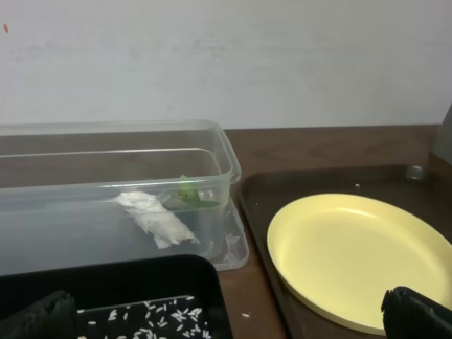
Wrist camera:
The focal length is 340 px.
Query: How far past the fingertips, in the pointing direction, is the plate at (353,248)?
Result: Around 0.222 metres.
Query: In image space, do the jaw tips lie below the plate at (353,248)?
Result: Yes.
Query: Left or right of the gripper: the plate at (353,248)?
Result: Right.
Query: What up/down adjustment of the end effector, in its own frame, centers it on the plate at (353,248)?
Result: Down by 0.144 metres.
